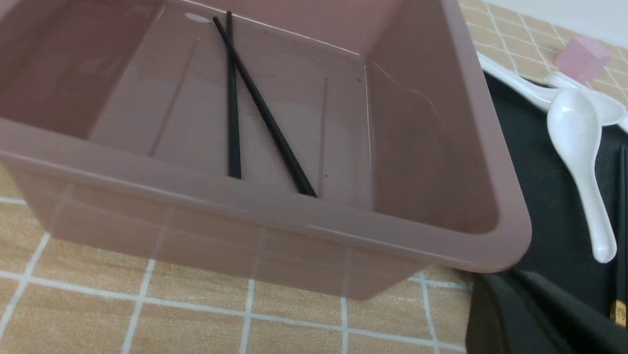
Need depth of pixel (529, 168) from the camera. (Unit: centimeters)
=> 38.5 cm
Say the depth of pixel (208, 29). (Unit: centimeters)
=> 39.2 cm
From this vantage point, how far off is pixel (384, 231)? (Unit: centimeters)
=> 17.3 cm
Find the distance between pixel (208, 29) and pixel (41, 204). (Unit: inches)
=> 9.0 in
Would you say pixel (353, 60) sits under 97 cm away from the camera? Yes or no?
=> yes
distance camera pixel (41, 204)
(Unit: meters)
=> 0.206 m
